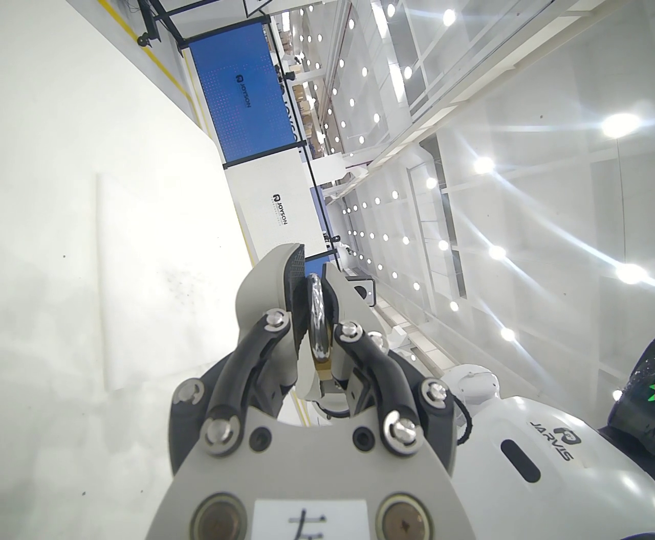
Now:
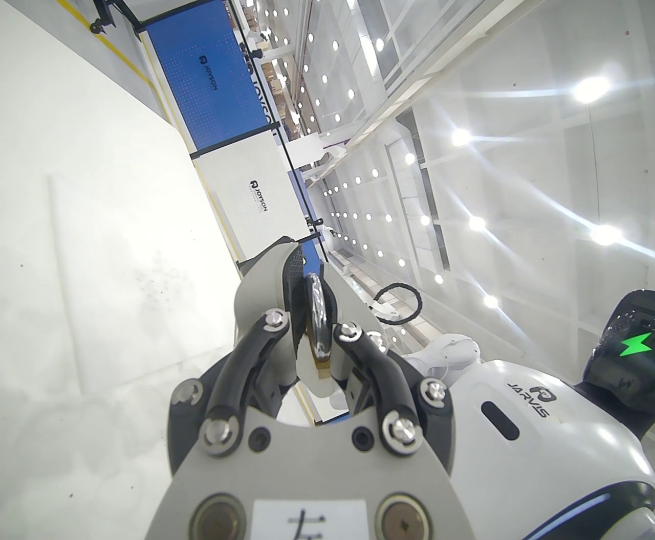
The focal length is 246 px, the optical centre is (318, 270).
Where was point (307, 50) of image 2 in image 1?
[337, 74]
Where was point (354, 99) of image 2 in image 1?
[379, 123]
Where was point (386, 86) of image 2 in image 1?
[412, 112]
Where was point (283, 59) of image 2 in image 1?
[313, 82]
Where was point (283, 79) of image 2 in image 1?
[312, 100]
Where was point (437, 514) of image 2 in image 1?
on the gripper
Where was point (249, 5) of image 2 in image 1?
[286, 30]
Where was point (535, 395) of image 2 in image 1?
[559, 436]
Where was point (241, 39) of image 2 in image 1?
[277, 61]
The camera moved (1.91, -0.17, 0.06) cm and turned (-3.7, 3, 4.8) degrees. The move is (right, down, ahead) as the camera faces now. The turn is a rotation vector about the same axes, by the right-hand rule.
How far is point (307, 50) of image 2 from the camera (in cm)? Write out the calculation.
In image 1: (337, 74)
Lens distortion: too large to triangulate
Depth by eye ≈ 677.5 cm
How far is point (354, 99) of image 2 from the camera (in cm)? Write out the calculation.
In image 1: (379, 123)
Lens distortion: small
With the camera's turn undone = (379, 123) rotated by (3.7, -3, -4.8) degrees = (354, 98)
Parallax in y = 98 - 99 = -1 px, too small to triangulate
Depth by eye ≈ 621.2 cm
